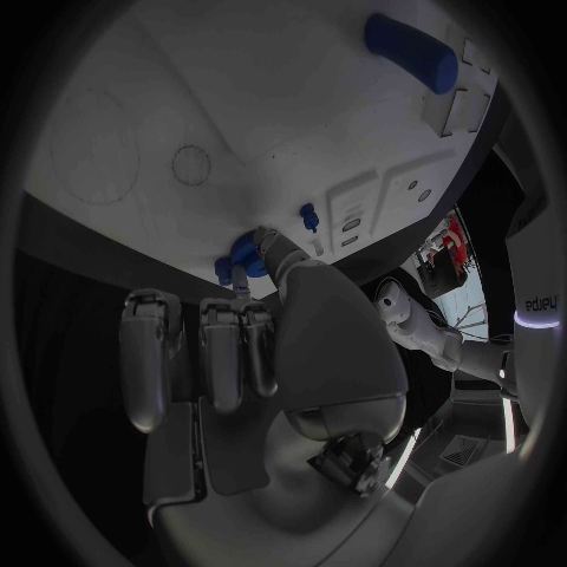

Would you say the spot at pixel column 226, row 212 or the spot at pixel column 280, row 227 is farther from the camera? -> The spot at pixel column 280, row 227.
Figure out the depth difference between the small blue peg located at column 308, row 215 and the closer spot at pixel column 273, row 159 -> 44 millimetres.
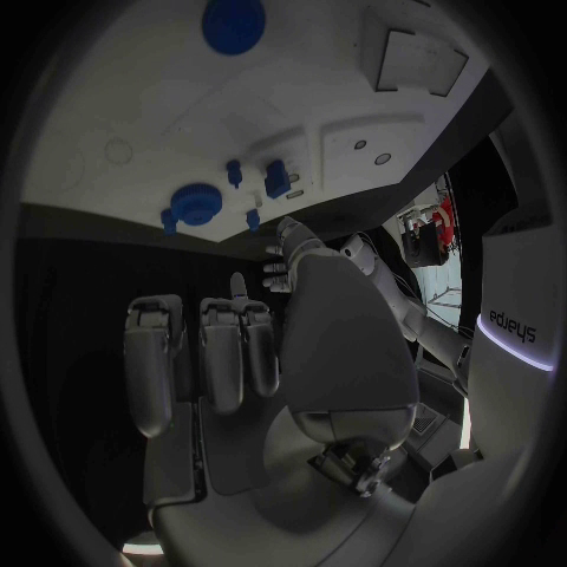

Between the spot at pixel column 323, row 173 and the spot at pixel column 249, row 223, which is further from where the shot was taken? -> The spot at pixel column 249, row 223.
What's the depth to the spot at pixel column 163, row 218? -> 155 millimetres.
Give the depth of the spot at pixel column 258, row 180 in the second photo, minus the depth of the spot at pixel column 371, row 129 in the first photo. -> 87 millimetres.
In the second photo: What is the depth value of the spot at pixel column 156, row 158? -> 89 millimetres.
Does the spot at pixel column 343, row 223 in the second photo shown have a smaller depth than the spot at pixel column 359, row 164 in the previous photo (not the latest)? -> No.
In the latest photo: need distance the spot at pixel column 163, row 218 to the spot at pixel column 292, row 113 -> 168 millimetres.
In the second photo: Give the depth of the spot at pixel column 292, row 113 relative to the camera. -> 96 millimetres.
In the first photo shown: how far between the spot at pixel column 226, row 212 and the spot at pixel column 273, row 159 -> 49 millimetres.
